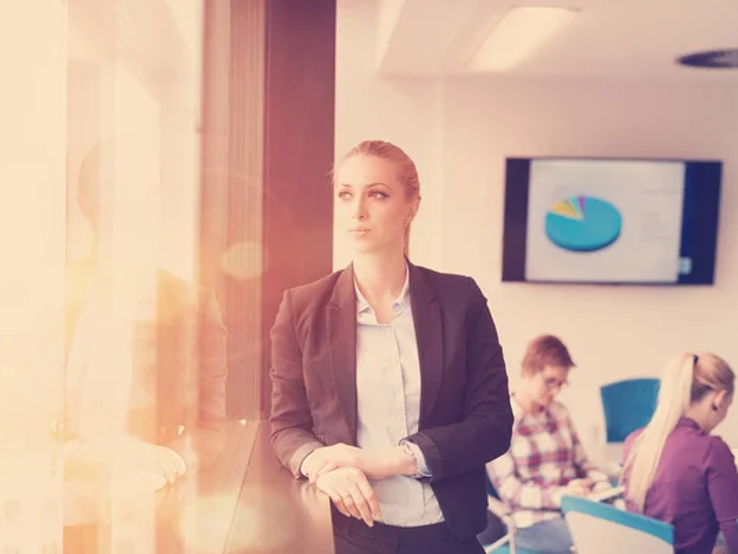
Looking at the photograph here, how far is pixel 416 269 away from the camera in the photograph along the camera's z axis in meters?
1.34

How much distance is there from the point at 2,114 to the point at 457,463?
2.96 feet

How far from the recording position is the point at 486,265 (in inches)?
180

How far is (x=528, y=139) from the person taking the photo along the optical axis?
454 cm

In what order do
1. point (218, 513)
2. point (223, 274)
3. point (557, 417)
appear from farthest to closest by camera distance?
point (557, 417) → point (223, 274) → point (218, 513)

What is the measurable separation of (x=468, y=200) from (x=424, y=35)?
127 cm

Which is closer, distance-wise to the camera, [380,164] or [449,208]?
[380,164]

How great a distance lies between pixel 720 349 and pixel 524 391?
2.15 meters

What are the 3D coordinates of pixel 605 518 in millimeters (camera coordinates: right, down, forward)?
(714, 728, 2230)

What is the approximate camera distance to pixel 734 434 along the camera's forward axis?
4.70 metres

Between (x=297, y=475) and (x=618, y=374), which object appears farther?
(x=618, y=374)

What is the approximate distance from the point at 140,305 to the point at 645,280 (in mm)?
3815

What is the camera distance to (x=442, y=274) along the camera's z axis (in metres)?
1.37

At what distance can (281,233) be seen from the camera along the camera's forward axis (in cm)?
177

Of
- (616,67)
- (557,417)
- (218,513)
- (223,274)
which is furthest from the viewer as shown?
(616,67)

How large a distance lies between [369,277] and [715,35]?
297 cm

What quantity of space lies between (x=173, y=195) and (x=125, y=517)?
0.95 metres

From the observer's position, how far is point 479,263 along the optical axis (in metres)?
4.58

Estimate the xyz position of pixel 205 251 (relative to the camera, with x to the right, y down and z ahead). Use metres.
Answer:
(-0.46, -0.07, 2.09)

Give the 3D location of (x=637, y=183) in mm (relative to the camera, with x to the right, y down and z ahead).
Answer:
(1649, -574, 4540)

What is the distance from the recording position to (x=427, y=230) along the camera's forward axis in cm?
458

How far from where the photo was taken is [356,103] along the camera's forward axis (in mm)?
4430

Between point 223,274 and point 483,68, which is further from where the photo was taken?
point 483,68
